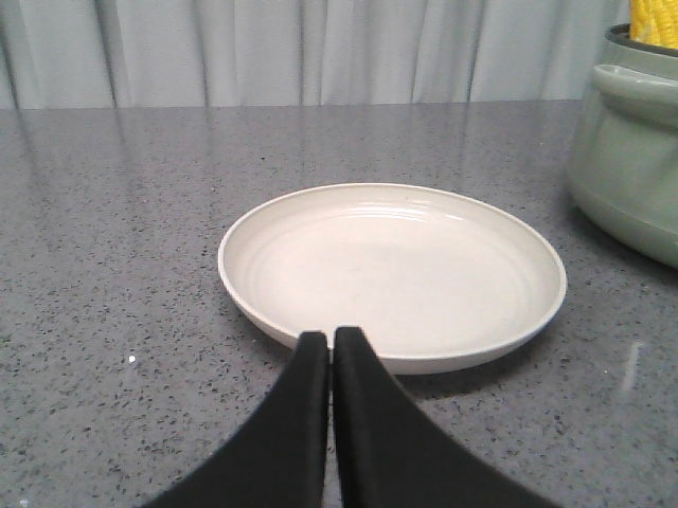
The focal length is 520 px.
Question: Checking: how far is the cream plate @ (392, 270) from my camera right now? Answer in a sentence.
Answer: The cream plate @ (392, 270) lies at roughly 12.8 inches from the camera.

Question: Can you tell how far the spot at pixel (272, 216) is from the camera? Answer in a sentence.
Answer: Seen from the camera, the spot at pixel (272, 216) lies at a depth of 14.2 inches.

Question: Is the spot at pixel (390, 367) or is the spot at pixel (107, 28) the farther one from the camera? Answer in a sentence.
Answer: Of the spot at pixel (390, 367) and the spot at pixel (107, 28), the more remote from the camera is the spot at pixel (107, 28).

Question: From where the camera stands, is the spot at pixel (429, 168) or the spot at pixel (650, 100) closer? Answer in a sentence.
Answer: In the depth comparison of the spot at pixel (429, 168) and the spot at pixel (650, 100), the closer one is the spot at pixel (650, 100).

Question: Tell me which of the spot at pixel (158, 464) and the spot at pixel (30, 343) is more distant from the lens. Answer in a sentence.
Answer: Of the pair the spot at pixel (158, 464) and the spot at pixel (30, 343), the one farther out is the spot at pixel (30, 343).

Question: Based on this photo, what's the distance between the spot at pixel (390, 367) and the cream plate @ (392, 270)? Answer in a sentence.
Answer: From the spot at pixel (390, 367) to the cream plate @ (392, 270) it is 4.1 inches.

